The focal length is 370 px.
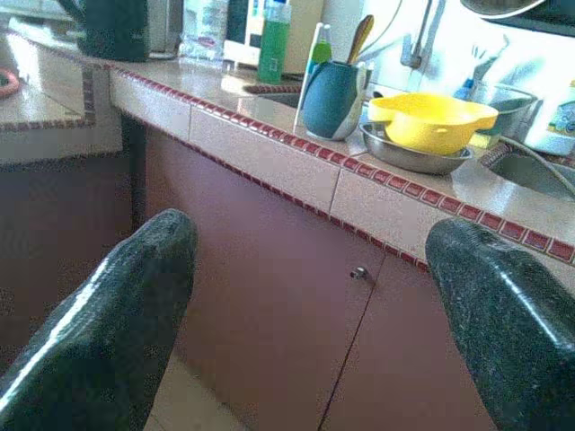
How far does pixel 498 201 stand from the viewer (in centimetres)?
38.2

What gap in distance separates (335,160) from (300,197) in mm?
72

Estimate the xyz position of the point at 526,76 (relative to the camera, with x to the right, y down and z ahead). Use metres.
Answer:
(0.502, -0.281, 0.763)

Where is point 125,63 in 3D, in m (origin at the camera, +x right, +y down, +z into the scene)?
(-0.351, -0.314, 0.773)

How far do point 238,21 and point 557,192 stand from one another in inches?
33.46

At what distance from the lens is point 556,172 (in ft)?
2.211

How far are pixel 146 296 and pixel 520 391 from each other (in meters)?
0.069

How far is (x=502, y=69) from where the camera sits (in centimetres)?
78.4

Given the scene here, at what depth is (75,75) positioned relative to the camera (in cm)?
71.0

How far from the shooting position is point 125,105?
2.301 ft

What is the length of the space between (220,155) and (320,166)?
0.185 meters

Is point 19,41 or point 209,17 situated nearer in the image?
point 19,41

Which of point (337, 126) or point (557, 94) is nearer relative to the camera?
point (337, 126)

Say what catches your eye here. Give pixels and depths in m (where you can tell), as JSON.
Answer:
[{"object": "cup", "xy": [331, 99], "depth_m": 0.463}, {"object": "bowl", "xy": [430, 116]}]

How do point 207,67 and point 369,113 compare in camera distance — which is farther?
point 207,67

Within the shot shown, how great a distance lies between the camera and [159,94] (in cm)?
62.0

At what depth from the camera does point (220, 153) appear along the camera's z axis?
21.83 inches

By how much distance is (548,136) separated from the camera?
682 millimetres
